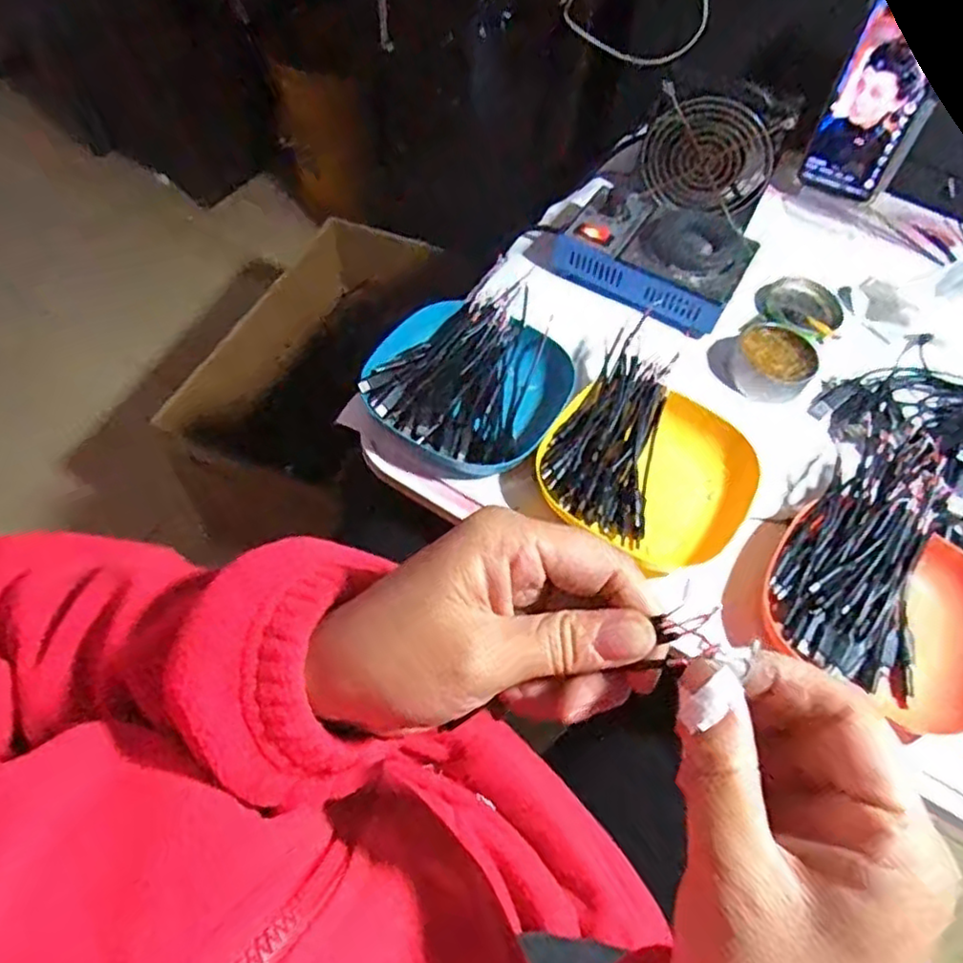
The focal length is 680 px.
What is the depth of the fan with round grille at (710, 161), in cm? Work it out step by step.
Endpoints: (737, 80), (692, 210)
Physical size: about 12.6 cm
Apparent size = sqrt((737 - 692)^2 + (210 - 80)^2) = 138 px
Depth = focal length * physical size / apparent size = 680 * 12.6 / 138 = 62.1 cm
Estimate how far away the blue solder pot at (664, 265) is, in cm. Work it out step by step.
Endpoints: (555, 234), (723, 310)
Physical size: about 15.6 cm
Apparent size = sqrt((723 - 555)^2 + (310 - 234)^2) = 184 px
Depth = focal length * physical size / apparent size = 680 * 15.6 / 184 = 57.7 cm
